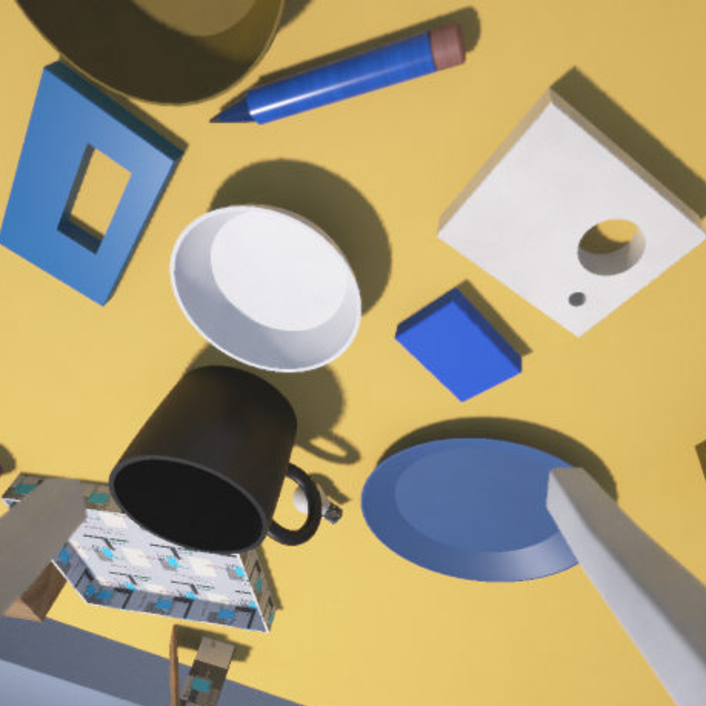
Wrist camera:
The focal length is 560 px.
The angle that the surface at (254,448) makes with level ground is 87°.
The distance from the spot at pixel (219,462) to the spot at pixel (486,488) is 18.9 cm.
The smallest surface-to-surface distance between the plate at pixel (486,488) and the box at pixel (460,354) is 2.9 cm.
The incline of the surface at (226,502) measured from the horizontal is 87°.
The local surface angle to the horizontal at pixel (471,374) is 0°.
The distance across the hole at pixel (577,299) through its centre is 0.8 cm.
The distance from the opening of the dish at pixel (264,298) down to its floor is 2.2 cm.
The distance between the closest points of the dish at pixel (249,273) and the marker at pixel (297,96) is 3.4 cm.
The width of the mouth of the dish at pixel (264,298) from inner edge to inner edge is 9.5 cm.
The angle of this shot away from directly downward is 42°.
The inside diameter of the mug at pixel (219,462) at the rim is 9.1 cm.
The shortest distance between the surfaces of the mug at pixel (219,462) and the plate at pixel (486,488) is 3.0 cm.
